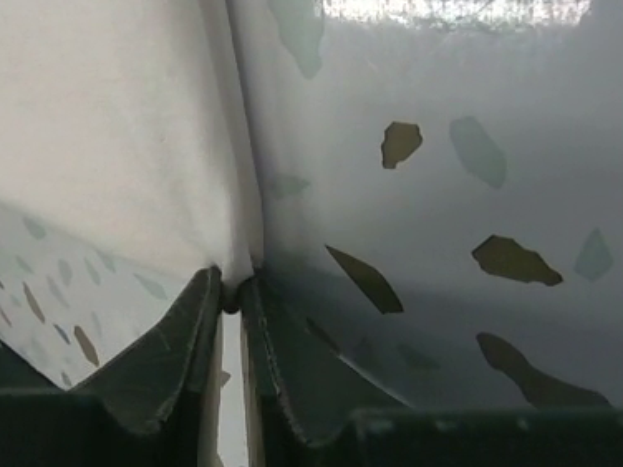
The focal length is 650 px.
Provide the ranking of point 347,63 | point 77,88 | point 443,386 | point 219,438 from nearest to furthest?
point 347,63, point 443,386, point 77,88, point 219,438

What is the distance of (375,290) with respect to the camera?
0.415 feet

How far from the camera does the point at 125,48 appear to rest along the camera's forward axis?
12.8 cm

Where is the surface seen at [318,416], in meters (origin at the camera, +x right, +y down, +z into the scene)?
(0.000, 0.011, 0.040)

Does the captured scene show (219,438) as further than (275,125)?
Yes

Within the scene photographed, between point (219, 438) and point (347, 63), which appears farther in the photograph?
point (219, 438)

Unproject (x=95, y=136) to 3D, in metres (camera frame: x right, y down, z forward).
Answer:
(-0.052, -0.024, 0.153)

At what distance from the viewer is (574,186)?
0.09 meters

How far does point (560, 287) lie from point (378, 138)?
35 millimetres

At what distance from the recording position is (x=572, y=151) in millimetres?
89

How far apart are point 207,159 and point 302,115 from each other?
2.2 centimetres

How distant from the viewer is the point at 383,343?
0.434 feet

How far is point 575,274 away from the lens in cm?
9.7

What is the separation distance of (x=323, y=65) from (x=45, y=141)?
100 mm

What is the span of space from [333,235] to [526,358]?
0.04 metres

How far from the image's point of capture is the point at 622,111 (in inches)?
3.24

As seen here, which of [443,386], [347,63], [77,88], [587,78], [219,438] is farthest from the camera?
[219,438]

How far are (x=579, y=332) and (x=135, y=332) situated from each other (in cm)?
14.9

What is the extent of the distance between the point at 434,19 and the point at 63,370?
0.830 feet

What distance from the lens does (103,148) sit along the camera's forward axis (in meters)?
0.15

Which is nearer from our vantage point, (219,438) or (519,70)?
(519,70)

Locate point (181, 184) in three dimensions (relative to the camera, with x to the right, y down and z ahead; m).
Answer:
(-0.028, -0.010, 0.137)

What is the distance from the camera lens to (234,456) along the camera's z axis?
0.20 m
